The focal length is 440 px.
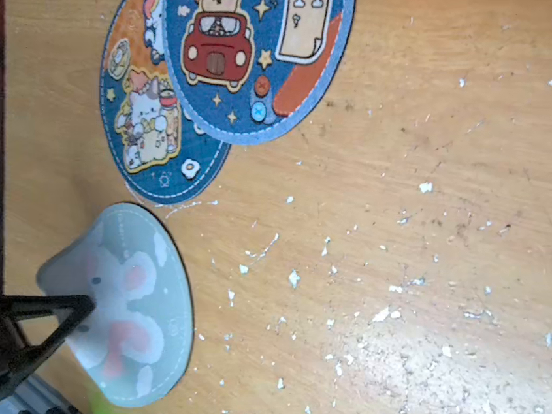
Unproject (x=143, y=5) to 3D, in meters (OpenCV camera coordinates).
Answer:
(-0.107, -0.157, 0.404)

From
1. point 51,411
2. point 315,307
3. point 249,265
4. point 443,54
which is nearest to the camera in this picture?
point 443,54

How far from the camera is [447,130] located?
0.771ft

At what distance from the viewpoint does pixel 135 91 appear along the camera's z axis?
418 mm

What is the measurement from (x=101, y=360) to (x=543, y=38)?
1.545 feet

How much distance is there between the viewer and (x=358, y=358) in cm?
27.8

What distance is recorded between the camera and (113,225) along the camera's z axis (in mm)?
448

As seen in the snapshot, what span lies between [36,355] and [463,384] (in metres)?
0.33

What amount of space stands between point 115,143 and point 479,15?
336mm

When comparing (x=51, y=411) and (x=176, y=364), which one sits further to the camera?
(x=51, y=411)

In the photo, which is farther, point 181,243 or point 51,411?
point 51,411

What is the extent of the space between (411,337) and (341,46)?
17.3 cm

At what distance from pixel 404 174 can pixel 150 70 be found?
250 mm

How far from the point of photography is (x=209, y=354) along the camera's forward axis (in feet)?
1.23

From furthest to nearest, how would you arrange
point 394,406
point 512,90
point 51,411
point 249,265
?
point 51,411 → point 249,265 → point 394,406 → point 512,90

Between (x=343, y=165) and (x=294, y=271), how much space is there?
0.260ft

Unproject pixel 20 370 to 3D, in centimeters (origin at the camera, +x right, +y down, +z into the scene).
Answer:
(-19.3, 12.0, 36.8)

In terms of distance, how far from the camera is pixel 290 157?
309mm

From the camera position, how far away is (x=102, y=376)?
1.578ft

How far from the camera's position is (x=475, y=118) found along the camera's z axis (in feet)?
0.74

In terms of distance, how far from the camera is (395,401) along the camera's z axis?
0.856 ft

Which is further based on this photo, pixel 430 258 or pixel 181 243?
pixel 181 243

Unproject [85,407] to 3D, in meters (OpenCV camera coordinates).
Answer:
(-0.206, 0.209, 0.514)
